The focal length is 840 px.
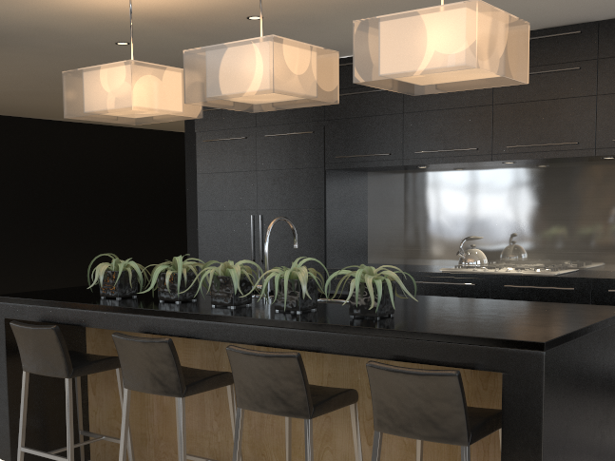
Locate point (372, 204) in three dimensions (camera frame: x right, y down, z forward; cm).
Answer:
(57, -22, 757)

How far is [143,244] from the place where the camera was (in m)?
12.2

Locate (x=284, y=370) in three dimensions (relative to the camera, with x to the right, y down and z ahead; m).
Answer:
(-0.09, 0.56, 3.32)

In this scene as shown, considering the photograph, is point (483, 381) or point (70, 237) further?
point (70, 237)

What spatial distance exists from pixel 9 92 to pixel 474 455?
21.3 feet

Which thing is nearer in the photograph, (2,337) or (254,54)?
(254,54)

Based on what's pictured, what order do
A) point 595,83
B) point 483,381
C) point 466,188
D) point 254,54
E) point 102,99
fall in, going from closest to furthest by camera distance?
1. point 483,381
2. point 254,54
3. point 102,99
4. point 595,83
5. point 466,188

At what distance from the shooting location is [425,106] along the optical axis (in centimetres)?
649

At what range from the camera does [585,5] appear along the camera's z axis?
17.6 ft

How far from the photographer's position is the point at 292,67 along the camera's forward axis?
3.93 metres

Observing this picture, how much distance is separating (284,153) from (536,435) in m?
4.69

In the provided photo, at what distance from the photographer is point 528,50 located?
3706 millimetres

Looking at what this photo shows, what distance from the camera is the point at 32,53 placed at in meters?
6.41

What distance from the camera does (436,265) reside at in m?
7.21

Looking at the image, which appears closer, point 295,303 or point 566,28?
point 295,303

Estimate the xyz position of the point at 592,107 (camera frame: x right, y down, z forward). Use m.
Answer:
(1.89, -0.81, 5.81)

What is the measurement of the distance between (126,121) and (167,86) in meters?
0.59

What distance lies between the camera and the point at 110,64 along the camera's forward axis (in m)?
4.40

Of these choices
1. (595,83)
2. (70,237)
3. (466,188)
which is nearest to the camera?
(595,83)

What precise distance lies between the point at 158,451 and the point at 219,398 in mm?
599

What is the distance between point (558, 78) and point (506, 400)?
3.57 meters

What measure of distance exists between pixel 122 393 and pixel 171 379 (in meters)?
0.87

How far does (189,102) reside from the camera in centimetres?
409
